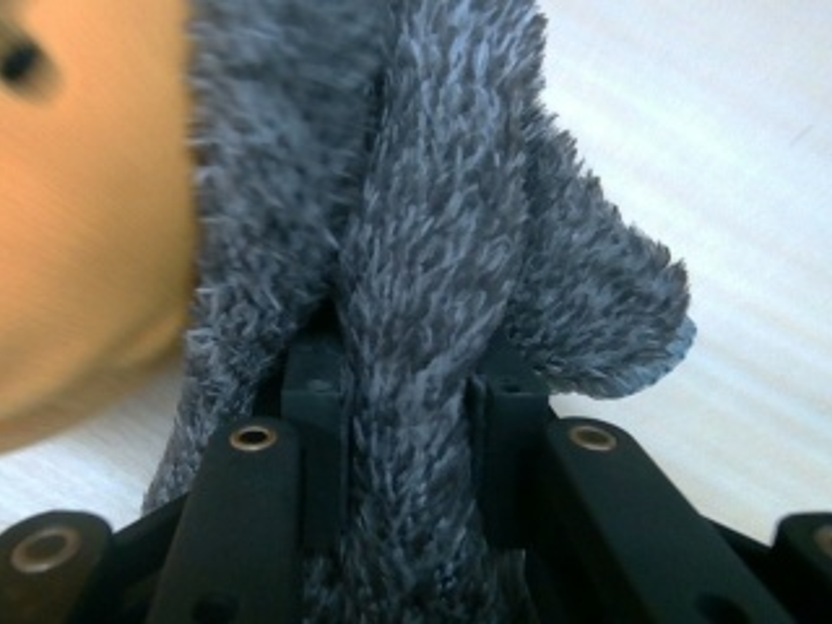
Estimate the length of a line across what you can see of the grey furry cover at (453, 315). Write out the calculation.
Physical span: about 8.4 cm
Edge pixels: (200, 289), (694, 340)
Span in the image = sqrt((694 - 200)^2 + (340 - 289)^2) = 497 px
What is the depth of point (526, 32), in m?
0.080
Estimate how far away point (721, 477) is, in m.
0.144
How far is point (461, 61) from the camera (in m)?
0.079
